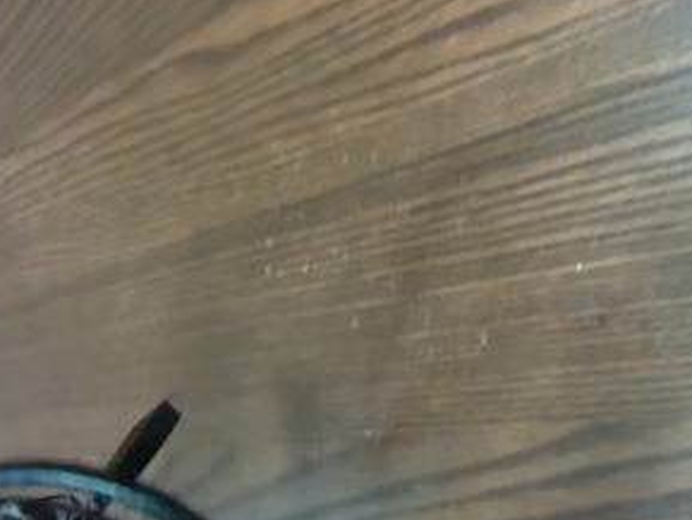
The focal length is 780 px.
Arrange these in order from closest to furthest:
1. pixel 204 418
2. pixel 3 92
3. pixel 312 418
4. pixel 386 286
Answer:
pixel 386 286
pixel 312 418
pixel 204 418
pixel 3 92

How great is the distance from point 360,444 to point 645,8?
183 mm

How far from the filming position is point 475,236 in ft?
0.776

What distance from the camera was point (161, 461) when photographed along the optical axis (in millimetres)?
390

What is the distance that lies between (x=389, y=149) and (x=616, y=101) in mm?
80

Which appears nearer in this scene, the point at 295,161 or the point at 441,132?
the point at 441,132

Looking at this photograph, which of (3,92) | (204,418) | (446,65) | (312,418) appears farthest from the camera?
(3,92)

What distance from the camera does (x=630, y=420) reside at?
8.38 inches

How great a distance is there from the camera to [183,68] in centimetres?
31.5

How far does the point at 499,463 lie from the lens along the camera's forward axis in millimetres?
249

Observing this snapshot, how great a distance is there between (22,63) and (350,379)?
23.0 centimetres

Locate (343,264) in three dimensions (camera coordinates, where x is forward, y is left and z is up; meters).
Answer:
(0.279, 0.000, -0.002)

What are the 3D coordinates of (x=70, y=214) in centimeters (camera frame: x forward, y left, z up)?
(39.6, 12.9, 2.2)

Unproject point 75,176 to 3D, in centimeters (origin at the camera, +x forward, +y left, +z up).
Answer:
(38.5, 12.3, 3.9)

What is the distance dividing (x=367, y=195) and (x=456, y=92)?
0.165 feet

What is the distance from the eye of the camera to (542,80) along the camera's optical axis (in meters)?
0.210

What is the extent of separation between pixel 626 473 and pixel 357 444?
10.8cm

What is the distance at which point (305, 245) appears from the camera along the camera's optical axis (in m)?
0.289

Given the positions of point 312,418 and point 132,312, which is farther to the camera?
point 132,312

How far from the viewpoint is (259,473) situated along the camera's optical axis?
339 mm

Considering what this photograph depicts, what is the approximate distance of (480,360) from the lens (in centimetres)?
24.6

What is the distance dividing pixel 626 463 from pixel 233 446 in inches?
7.28
